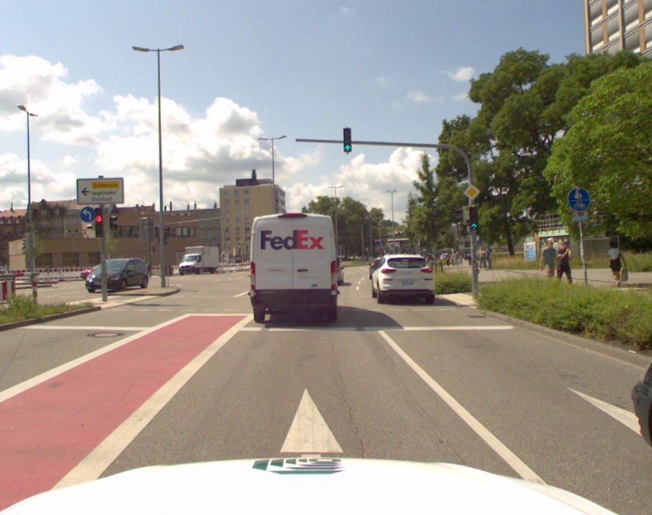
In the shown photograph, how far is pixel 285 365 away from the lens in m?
7.60

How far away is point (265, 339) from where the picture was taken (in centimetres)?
1019

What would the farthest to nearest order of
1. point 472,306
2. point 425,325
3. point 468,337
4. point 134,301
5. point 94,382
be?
point 134,301
point 472,306
point 425,325
point 468,337
point 94,382

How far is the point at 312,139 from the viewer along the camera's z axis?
62.5 ft

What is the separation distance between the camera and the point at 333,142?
62.3 feet

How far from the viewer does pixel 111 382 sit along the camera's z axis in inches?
259

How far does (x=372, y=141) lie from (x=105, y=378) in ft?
46.4

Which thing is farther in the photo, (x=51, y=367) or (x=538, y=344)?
(x=538, y=344)

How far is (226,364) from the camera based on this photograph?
7706mm

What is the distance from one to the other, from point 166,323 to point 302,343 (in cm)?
455

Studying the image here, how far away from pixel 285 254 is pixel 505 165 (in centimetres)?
4117

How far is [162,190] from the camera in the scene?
89.4ft

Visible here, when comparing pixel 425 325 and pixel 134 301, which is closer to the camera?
pixel 425 325

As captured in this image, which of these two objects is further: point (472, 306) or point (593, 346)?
point (472, 306)

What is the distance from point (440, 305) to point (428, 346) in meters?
8.19

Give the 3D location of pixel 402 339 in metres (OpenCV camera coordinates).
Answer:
(1.36, 1.47, 10.03)

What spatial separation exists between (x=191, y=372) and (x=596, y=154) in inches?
580

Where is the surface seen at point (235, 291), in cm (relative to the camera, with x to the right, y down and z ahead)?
(-433, 160, 2511)

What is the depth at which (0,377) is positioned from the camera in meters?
6.77

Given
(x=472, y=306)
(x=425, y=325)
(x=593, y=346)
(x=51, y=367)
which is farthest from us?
(x=472, y=306)

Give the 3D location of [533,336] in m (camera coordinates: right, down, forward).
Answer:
(3.72, 1.43, 10.13)

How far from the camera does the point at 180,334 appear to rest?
10714 millimetres

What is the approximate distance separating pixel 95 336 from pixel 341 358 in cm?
524
